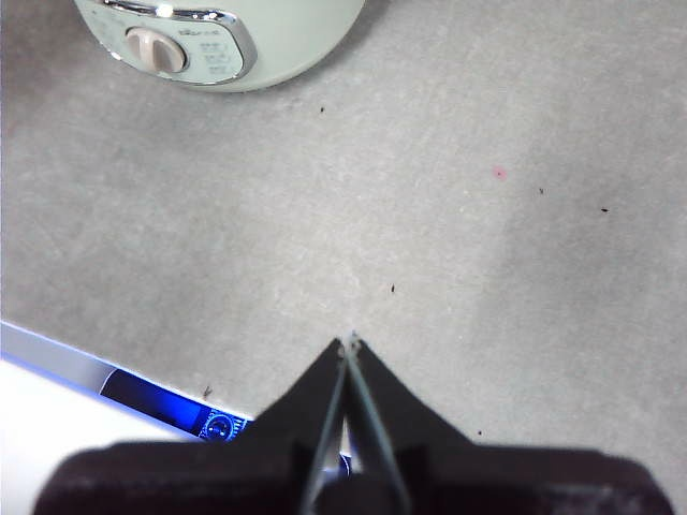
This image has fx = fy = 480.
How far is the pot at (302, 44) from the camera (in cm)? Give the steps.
Actual size ≈ 17.5 cm
Edge pixels: (103, 46), (335, 46)
Apparent size = 335 - 103 = 232 px
Distance from the camera = focal length · actual size / apparent size = 480 · 17.5 / 232 = 36.2 cm
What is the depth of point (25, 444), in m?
0.37
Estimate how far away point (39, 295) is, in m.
0.39
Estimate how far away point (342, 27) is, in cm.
39.2
